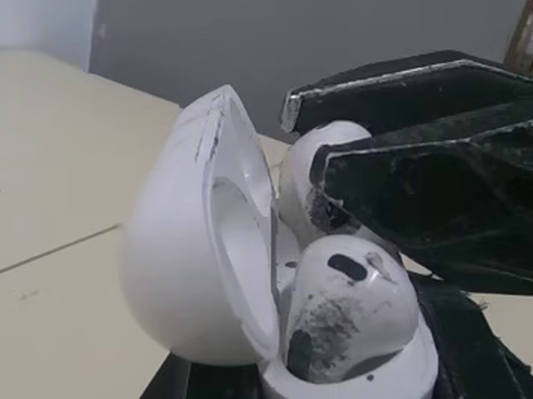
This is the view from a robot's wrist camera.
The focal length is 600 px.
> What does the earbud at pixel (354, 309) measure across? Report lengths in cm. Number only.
1.4
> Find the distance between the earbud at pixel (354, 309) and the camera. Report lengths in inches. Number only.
2.5
